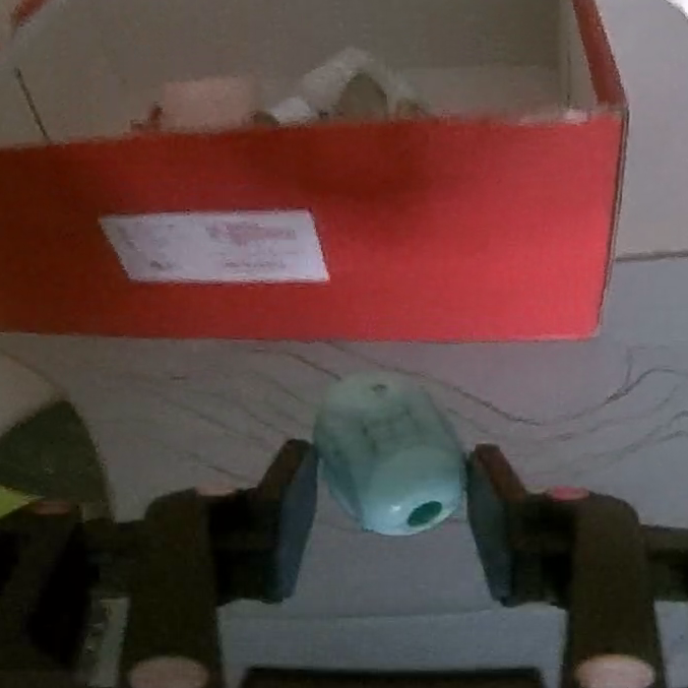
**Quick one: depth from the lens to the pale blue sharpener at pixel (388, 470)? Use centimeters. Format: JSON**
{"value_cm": 13.7}

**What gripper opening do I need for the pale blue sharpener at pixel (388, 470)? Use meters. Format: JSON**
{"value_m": 0.035}

